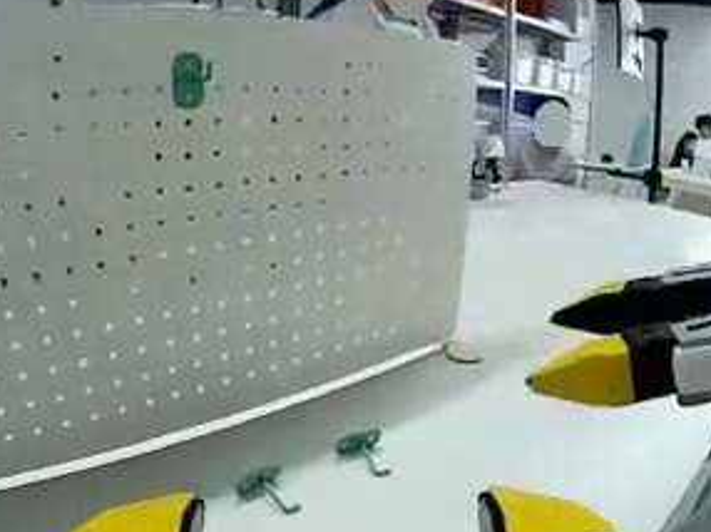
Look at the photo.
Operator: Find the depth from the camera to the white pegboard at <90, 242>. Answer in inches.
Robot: ~13.9 in.
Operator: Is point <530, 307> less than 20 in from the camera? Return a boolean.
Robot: False
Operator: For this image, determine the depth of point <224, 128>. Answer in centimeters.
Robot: ~39.8 cm.
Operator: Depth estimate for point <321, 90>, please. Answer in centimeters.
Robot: ~44.8 cm.
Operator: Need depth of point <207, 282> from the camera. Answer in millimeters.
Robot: ~425 mm.
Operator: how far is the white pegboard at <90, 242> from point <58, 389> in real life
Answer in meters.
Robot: ~0.122 m.
